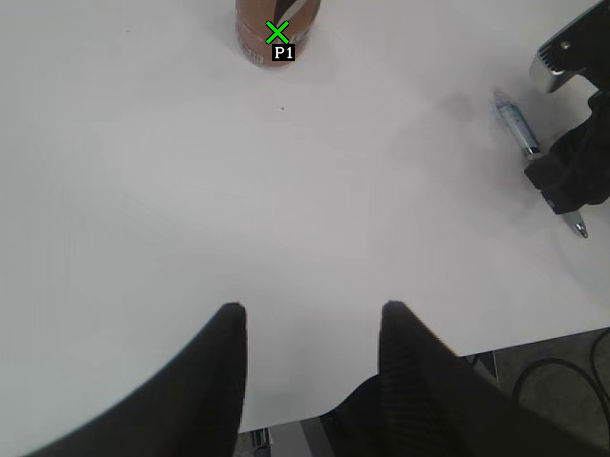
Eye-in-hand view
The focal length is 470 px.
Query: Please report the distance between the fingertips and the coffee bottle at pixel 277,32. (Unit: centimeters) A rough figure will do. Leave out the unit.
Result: 24
